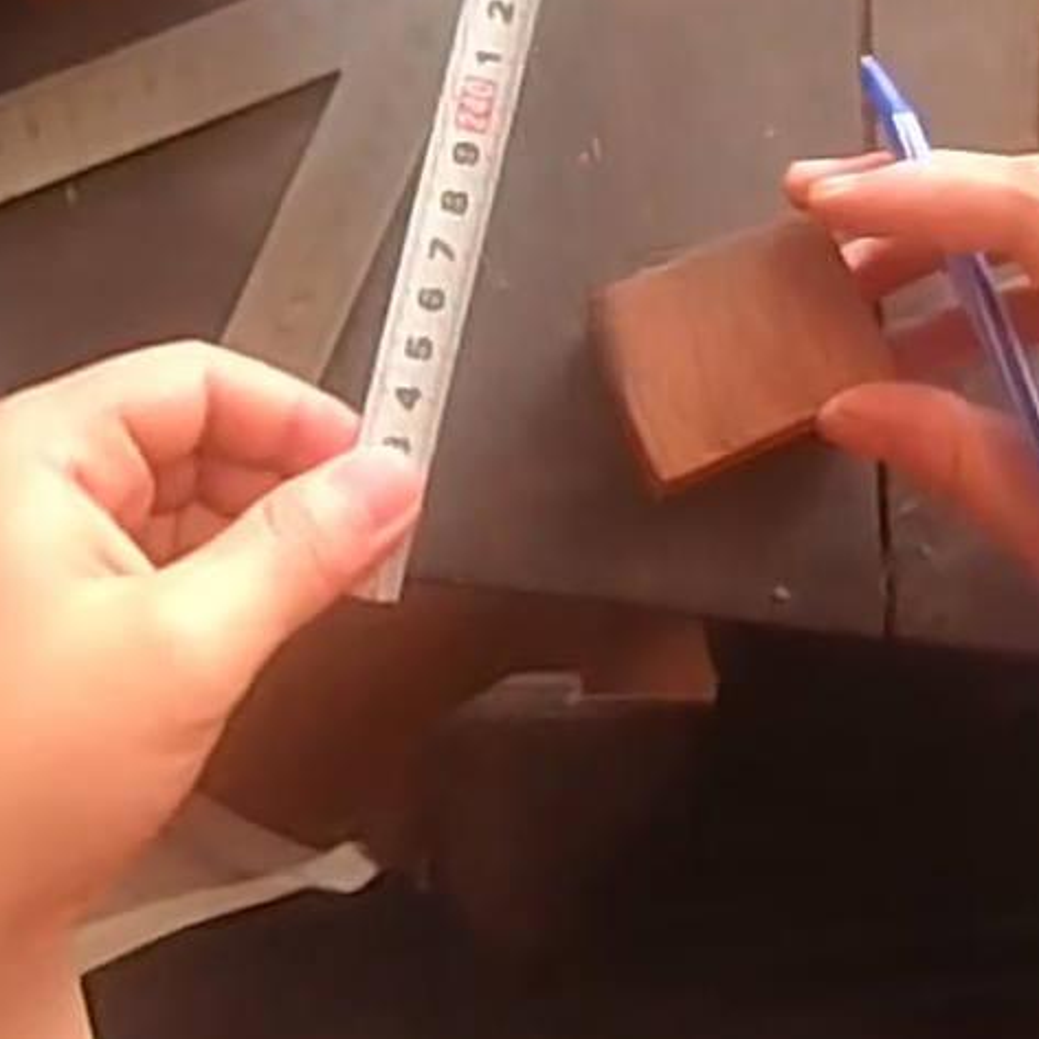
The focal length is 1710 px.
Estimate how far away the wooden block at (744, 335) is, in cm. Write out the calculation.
Edges: (616, 397), (863, 291)
Physical size ≈ 5.6 cm
Size in the image = sqrt((863 - 616)^2 + (397 - 291)^2) = 269 px
Distance = focal length * physical size / size in the image = 1710 * 5.6 / 269 = 35.6 cm
